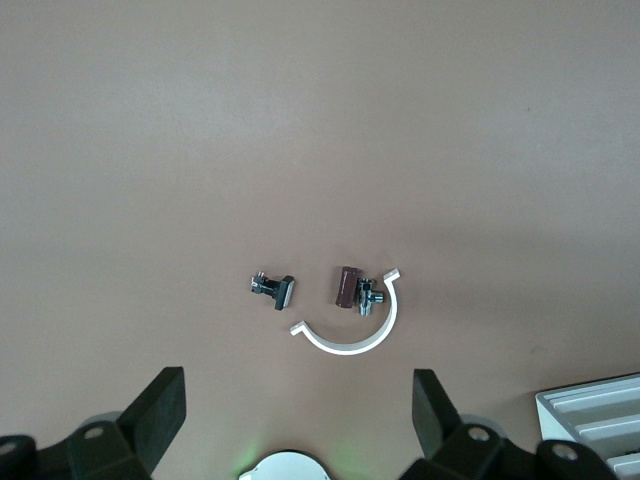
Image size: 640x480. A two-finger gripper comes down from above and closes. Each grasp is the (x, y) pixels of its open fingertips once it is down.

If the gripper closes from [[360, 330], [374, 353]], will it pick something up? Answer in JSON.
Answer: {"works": true}

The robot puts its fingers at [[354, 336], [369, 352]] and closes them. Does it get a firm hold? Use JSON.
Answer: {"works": true}

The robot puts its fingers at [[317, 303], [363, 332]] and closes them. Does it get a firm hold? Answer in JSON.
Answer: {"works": false, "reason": "misses"}

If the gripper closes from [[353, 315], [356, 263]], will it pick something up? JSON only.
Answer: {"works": true}

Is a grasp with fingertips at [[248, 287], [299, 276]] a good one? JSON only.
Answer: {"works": true}

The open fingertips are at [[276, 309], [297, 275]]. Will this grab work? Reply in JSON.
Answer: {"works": true}

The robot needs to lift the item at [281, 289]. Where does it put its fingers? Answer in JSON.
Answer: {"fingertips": [[275, 316], [279, 264]]}

